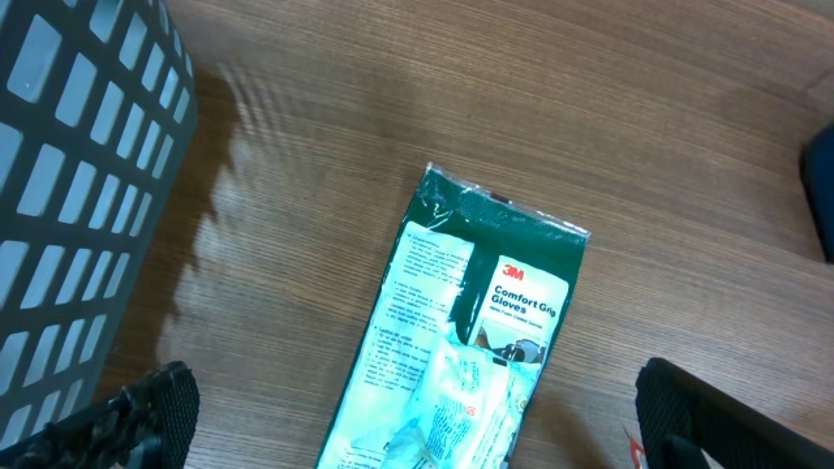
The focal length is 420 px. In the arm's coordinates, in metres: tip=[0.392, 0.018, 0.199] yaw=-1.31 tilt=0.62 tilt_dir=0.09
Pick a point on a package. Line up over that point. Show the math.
Package: at (478, 278)
Spot straight below the gripper: (380, 327)
Error right in the picture: about 0.068 m
Error up in the picture: about 0.035 m
Picture right, in the arm's axes = (cos(yaw), sin(yaw)) = (cos(-1.31), sin(-1.31)) = (0.258, -0.966)
Picture up, in the arm's axes = (-sin(yaw), cos(yaw)) = (0.966, 0.258)
Move = error right * picture right + error up * picture up = 0.068 * (0.258, -0.966) + 0.035 * (0.966, 0.258) = (0.051, -0.057) m
New position = tip + move = (0.392, 0.018) + (0.051, -0.057) = (0.443, -0.039) m
Length of the move = sqrt(0.051^2 + (-0.057)^2) = 0.076 m
Lined up before the move (within 0.02 m)? 0.076 >= 0.02, so no
